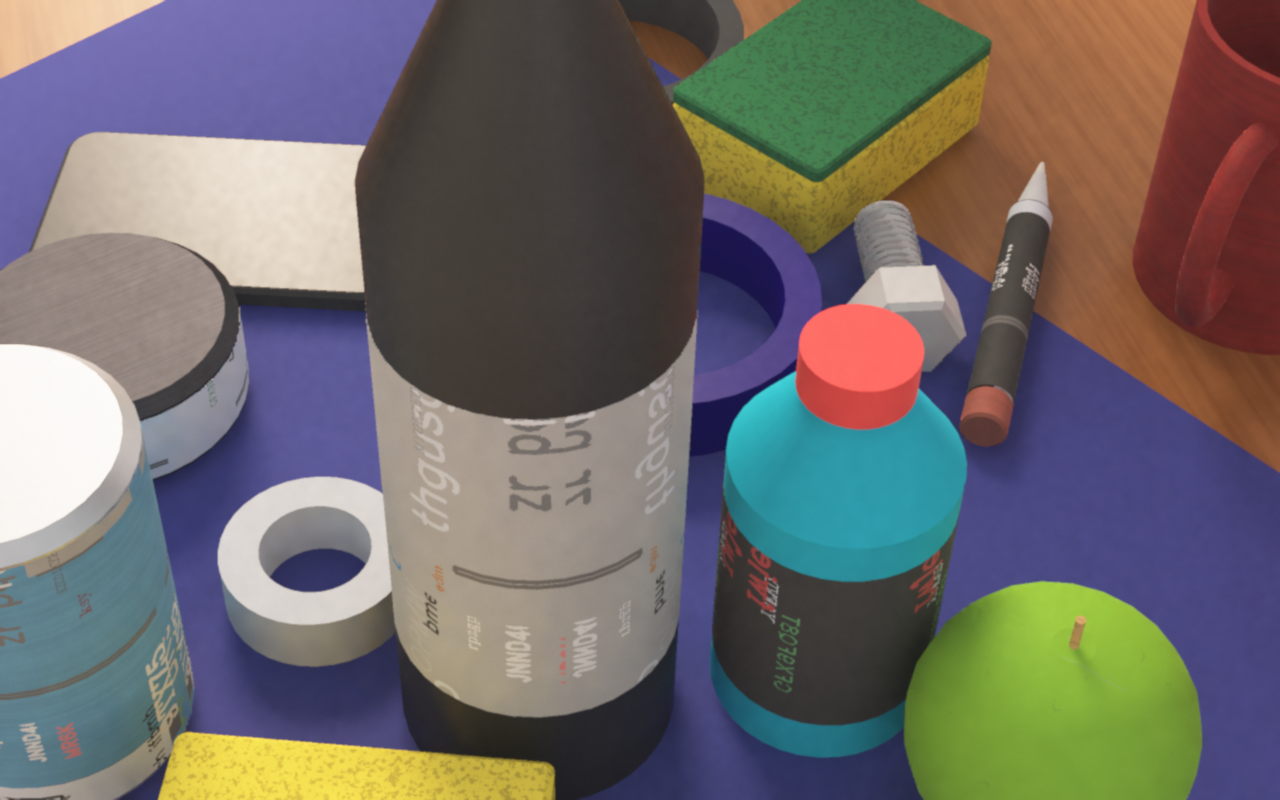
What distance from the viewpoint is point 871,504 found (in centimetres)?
52.3

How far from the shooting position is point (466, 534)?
500 millimetres

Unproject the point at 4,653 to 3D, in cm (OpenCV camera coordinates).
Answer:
(-15.1, 6.0, 51.3)

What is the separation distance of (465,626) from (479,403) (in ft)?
0.27

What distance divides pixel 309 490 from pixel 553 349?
19.3cm

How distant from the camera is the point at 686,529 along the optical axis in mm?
644

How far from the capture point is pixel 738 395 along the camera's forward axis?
25.63 inches

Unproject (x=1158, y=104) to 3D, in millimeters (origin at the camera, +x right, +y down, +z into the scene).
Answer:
(191, -109, 794)

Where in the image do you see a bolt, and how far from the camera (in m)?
(905, 280), 0.676 m

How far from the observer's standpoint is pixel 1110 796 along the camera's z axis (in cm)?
52.0

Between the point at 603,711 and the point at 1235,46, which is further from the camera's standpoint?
the point at 1235,46

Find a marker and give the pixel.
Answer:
(1008, 317)

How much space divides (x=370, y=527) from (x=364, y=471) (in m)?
0.04

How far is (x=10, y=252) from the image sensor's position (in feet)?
2.37

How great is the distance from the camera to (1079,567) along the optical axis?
0.64 metres

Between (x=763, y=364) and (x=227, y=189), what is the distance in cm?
20.3

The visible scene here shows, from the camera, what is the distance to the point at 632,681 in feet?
1.81

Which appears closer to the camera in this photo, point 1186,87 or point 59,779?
point 59,779

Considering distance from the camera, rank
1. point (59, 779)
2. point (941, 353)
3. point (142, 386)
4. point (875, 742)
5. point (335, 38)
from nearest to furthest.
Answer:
point (59, 779) < point (875, 742) < point (142, 386) < point (941, 353) < point (335, 38)
